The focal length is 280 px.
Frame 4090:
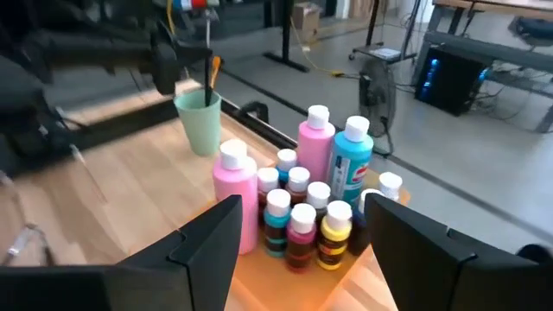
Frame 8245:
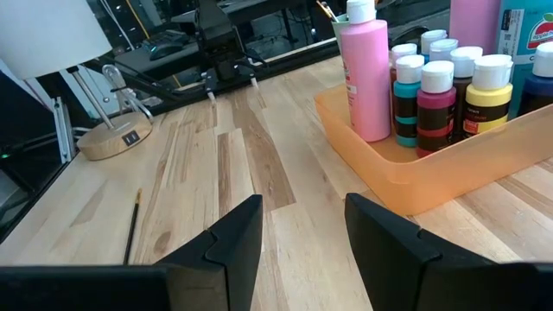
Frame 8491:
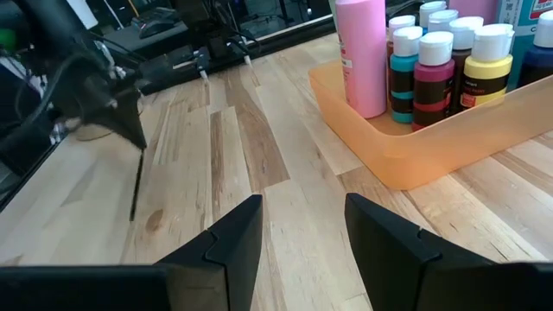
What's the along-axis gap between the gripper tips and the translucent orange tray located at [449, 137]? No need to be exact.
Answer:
11 cm
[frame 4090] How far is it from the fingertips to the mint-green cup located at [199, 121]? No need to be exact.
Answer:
42 cm
